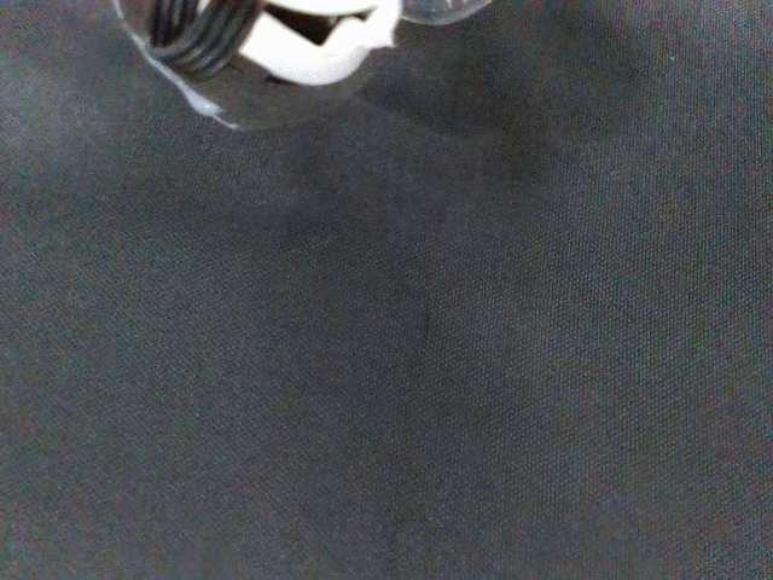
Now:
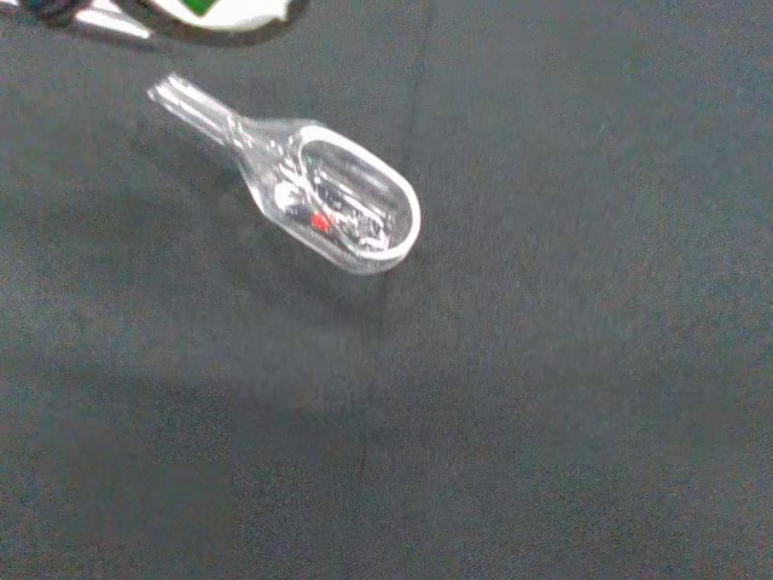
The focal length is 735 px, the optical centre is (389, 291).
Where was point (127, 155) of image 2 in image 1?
out of view
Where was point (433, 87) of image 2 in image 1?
out of view
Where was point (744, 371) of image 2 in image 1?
out of view
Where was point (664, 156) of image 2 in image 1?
out of view
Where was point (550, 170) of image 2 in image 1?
out of view
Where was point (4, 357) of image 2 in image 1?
out of view
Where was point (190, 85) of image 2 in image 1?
out of view
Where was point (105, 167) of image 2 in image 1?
out of view
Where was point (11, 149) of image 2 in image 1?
out of view
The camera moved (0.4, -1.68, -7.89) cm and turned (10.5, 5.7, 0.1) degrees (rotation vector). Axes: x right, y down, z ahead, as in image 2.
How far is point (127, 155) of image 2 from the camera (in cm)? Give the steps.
Match in image 1: out of view, so can't triangulate
Estimated depth ≈ 25.7 cm
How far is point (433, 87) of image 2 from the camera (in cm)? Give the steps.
Match in image 1: out of view, so can't triangulate
Estimated depth ≈ 29.6 cm
